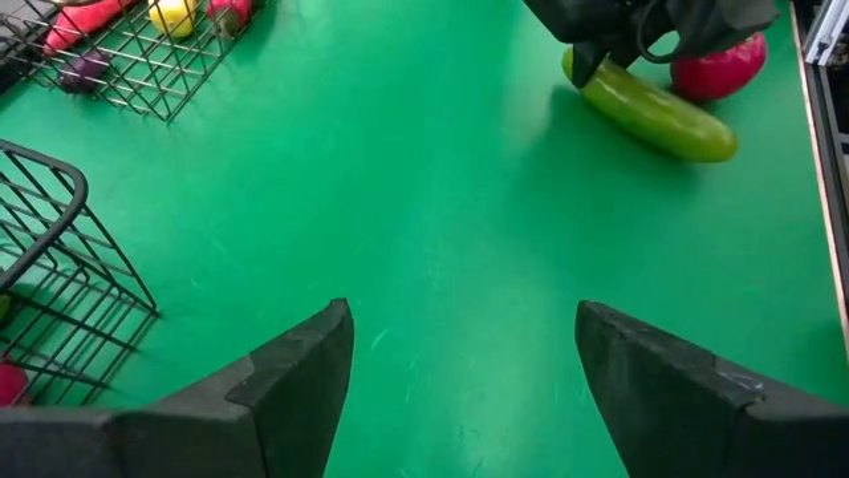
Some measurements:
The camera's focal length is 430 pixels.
Should the red fruit at pixel (709, 77) go left or right if it is to be horizontally centred in this photo?
=> Left.
Is the green fruit at pixel (646, 110) slimmer than 2.6 cm?
=> Nope.
The spot occupied by the green fruit at pixel (646, 110) is where the red fruit at pixel (709, 77) needs to end up; what move in the camera's left/right, up/down and forward/back directions gets it there? A rough figure will do.
=> 6 cm to the left, 3 cm down, 1 cm back.
